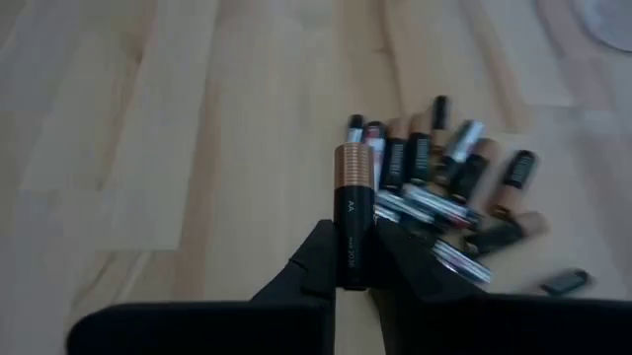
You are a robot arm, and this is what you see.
Question: How broad is the black-and-copper battery at (354, 193) (m)? Tell me briefly.
Answer: Probably around 0.012 meters.

Question: The black-and-copper battery at (354, 193), length end to end (m)? Tell me briefly.
Answer: About 0.047 meters, I think.

Question: For a 0.027 meters opening, is the copper-topped Duracell battery at (508, 196) narrow enough?
Answer: yes

